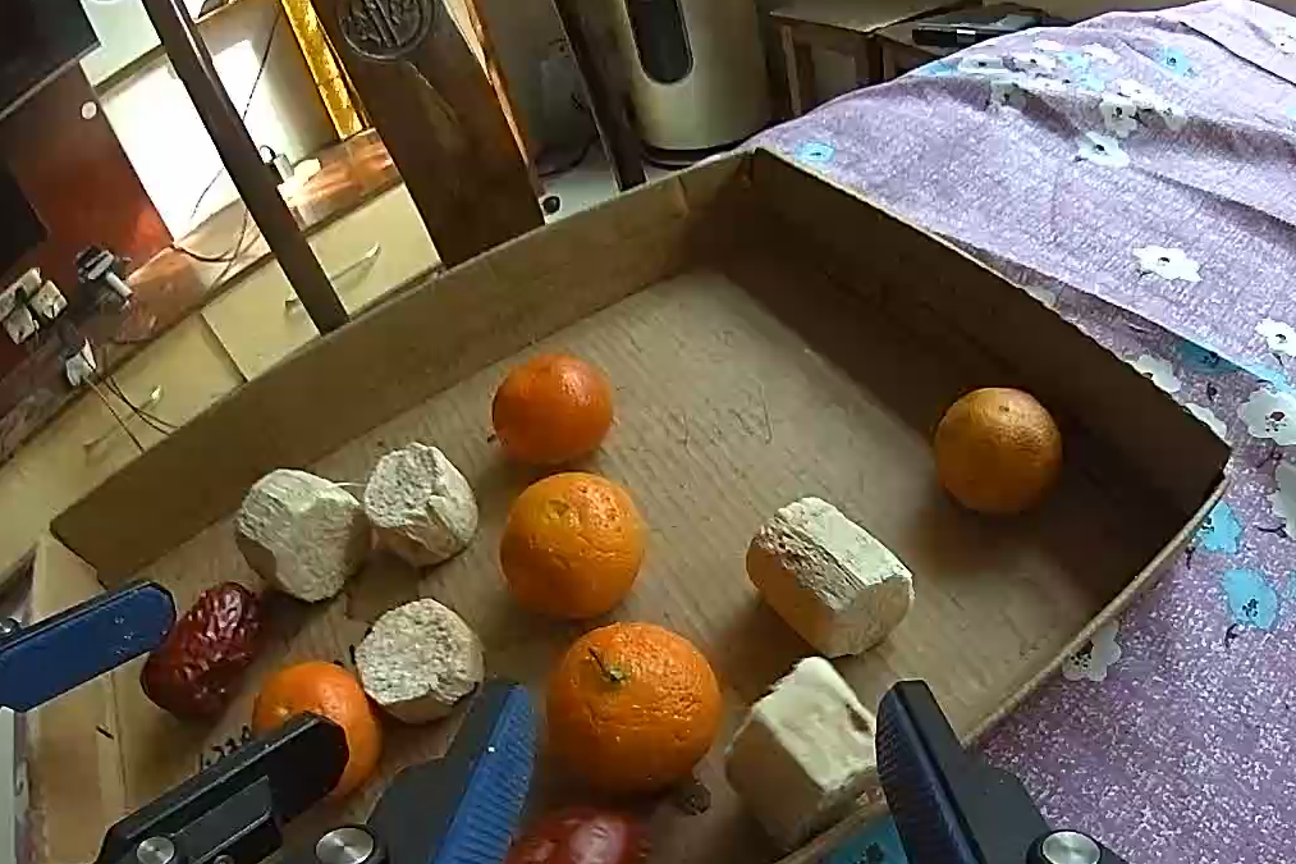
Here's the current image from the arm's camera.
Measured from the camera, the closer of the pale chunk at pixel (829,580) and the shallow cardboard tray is the pale chunk.
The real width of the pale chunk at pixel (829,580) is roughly 3.7 cm.
